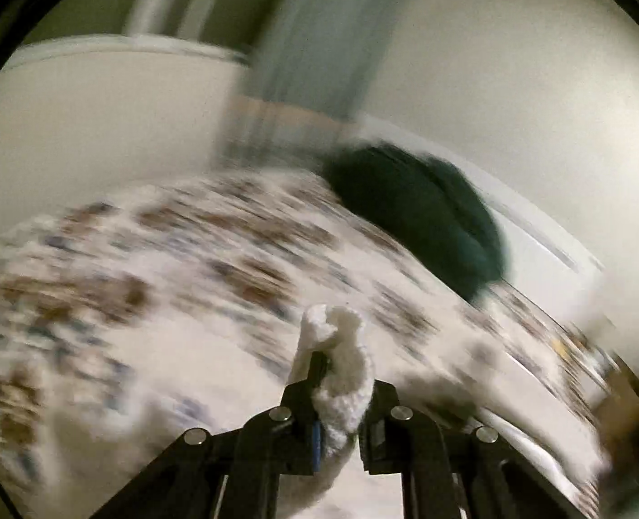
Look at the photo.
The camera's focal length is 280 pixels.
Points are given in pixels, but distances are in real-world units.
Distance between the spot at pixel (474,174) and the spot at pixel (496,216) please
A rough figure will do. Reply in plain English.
They're about 0.3 m apart.
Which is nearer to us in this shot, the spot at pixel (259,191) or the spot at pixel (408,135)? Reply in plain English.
The spot at pixel (259,191) is closer to the camera.
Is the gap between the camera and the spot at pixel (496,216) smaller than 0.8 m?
No.
